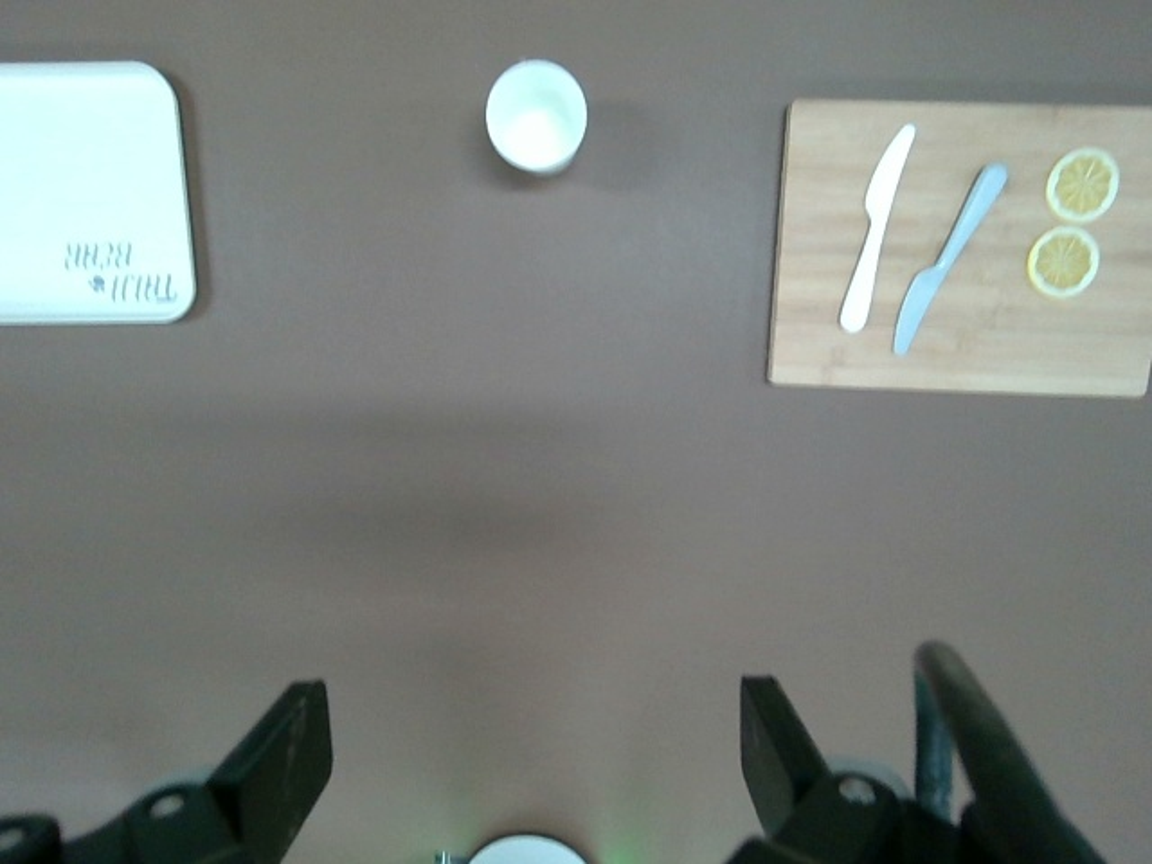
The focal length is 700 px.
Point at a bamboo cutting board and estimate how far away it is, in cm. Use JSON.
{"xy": [994, 337], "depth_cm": 61.3}
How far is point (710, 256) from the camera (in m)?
0.618
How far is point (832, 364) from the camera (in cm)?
62.3
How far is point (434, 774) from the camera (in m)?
0.718
